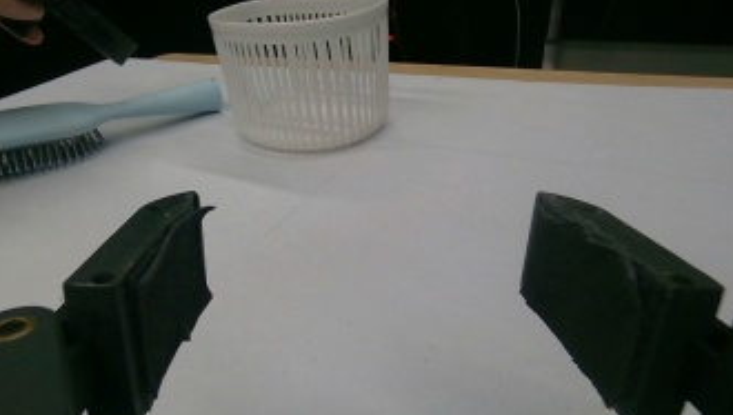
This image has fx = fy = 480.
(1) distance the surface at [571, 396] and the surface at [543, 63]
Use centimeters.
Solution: 161.1 cm
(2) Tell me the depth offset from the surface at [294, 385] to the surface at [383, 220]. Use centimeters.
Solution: 9.0 cm
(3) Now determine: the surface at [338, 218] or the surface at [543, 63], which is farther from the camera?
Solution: the surface at [543, 63]
